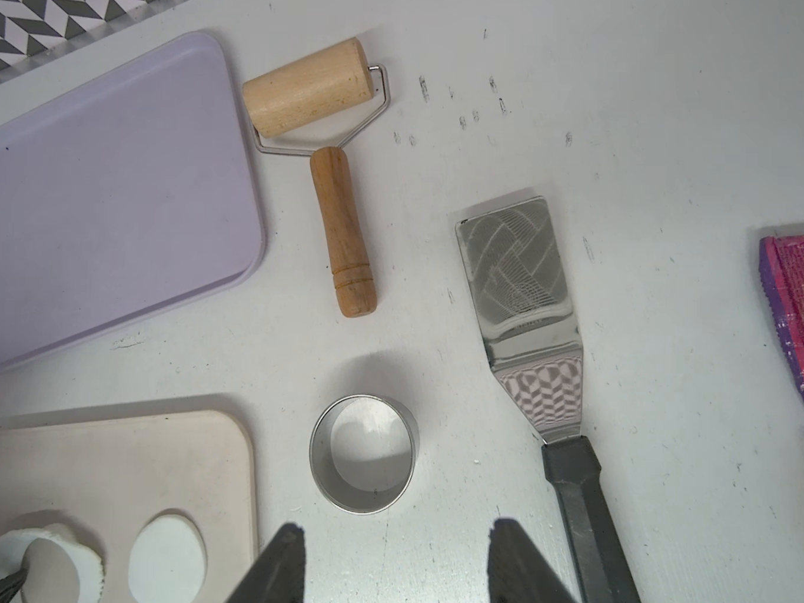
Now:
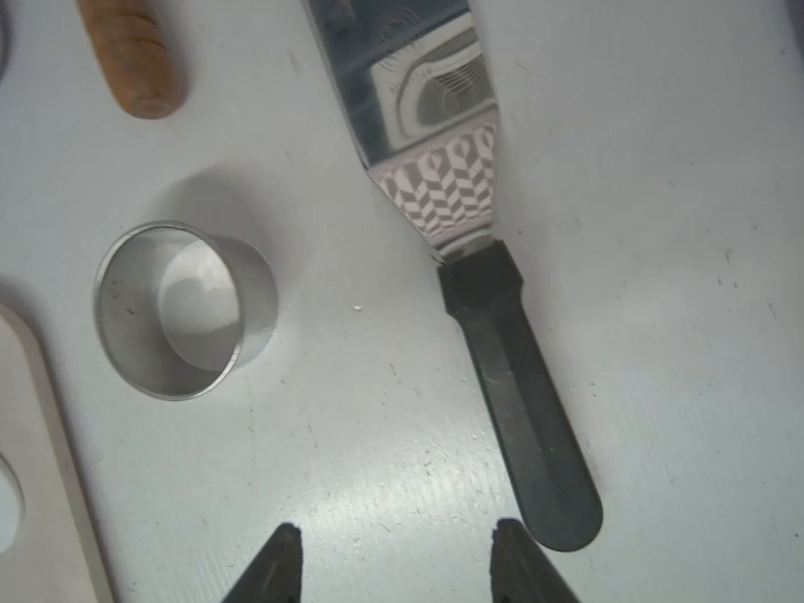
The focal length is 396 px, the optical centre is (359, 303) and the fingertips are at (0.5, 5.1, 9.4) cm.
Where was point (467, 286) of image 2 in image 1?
[563, 465]
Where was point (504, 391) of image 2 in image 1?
[586, 543]
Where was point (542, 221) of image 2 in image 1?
[610, 424]
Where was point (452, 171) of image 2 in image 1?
[553, 384]
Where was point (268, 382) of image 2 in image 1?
[403, 505]
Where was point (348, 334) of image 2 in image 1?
[468, 479]
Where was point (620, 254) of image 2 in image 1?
[665, 455]
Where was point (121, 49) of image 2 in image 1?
[355, 285]
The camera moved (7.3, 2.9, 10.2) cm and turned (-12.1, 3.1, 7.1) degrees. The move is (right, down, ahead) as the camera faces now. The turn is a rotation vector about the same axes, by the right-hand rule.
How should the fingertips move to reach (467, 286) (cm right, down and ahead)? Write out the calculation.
Same point in image 1: (563, 465)
Lens distortion: small
Without the rotation = (563, 465) rotated by (12.1, -3.1, -7.1) degrees = (539, 349)
Shift in x = 539 - 467 = 72 px
Pixels from centre = 539 - 359 = 180 px
Depth = (focal length × move right - pixels from centre × move ahead) / shift = (396 × 7.3 - 180 × 10.2) / 72 = (2890.8 - 1836) / 72 = 1054.8 / 72 = 14.6 cm
Right of the camera = (x - centre x) × depth / focal length = (467 - 359) × 14.6 / 396 = 4.0 cm
Down from the camera = (y - centre y) × depth / focal length = (286 - 303) × 14.6 / 396 = -0.6 cm
From the fingertips = (right, down, depth) - fingertips = (4.0, -0.6, 14.6) - (0.5, 5.1, 9.4) = (3.5, -5.7, 5.2) cm
Is that point where the fingertips would close? no
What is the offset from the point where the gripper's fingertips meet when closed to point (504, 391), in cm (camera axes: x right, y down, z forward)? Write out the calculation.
Same point in image 1: (586, 543)
Lens distortion: small
Without the rotation = (586, 543) rotated by (12.1, -3.1, -7.1) degrees = (560, 411)
Shift in x = 560 - 504 = 56 px
Pixels from centre = 560 - 359 = 201 px
Depth = (focal length × move right - pixels from centre × move ahead) / shift = (396 × 7.3 - 201 × 10.2) / 56 = (2890.8 - 2050.2) / 56 = 840.6 / 56 = 15.0 cm
Right of the camera ≈ 5.5 cm
Down from the camera ≈ 3.1 cm
From the fingertips = (right, down, depth) - fingertips = (5.5, 3.1, 15.0) - (0.5, 5.1, 9.4) = (5.0, -2.0, 5.6) cm
Is that point where the fingertips would close? no
